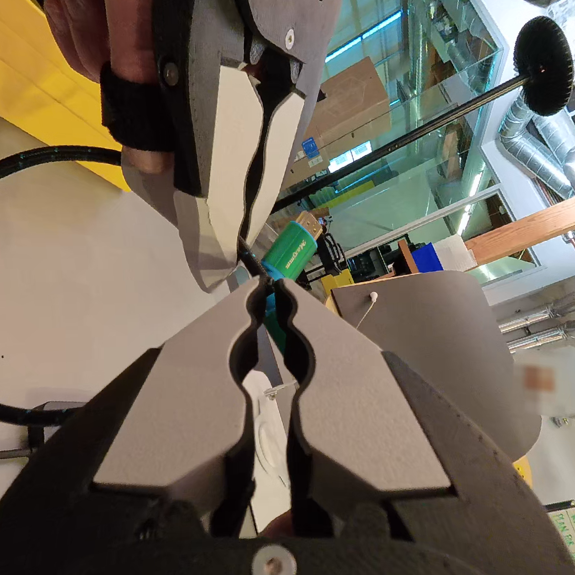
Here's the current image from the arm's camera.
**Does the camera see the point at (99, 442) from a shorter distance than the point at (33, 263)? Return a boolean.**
True

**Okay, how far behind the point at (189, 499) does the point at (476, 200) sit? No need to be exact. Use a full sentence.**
The point at (476, 200) is more remote from the camera than the point at (189, 499) by 159 inches.

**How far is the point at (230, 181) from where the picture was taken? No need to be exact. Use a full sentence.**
Relative to the camera, the point at (230, 181) sits at a depth of 6 inches.

